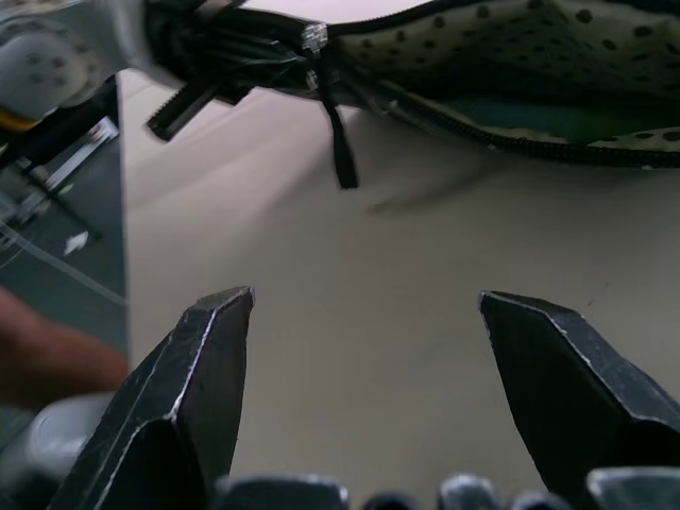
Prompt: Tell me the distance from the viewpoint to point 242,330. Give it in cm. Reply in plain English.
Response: The range from the camera to point 242,330 is 9.1 centimeters.

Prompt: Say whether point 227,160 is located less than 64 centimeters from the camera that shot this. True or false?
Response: true

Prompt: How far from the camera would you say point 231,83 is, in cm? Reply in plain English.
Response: Point 231,83 appears at a camera distance of 22.9 centimeters.

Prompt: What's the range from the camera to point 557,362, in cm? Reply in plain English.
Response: From where the picture was taken, point 557,362 is about 7.1 centimeters away.

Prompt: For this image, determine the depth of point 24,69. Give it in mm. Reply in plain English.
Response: The z-distance from the camera to point 24,69 is 246 millimeters.

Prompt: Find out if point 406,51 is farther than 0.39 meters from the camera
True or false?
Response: false

